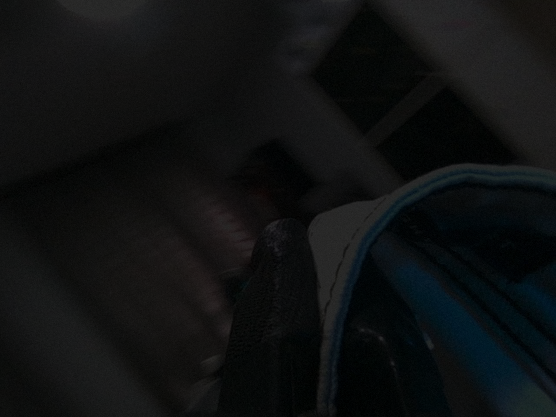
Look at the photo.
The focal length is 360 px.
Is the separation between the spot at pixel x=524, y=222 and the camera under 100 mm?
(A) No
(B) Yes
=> (B) Yes
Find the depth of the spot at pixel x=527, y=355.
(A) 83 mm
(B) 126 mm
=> (A) 83 mm
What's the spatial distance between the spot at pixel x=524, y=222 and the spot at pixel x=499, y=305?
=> 24 mm
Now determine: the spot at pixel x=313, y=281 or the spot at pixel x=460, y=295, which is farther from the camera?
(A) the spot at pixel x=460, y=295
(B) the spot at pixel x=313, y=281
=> (A) the spot at pixel x=460, y=295
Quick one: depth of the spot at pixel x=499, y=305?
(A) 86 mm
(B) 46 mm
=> (A) 86 mm
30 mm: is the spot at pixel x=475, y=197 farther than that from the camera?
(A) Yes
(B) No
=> (A) Yes
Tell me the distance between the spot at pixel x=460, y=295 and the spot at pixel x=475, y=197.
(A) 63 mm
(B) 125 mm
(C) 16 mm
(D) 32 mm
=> (D) 32 mm
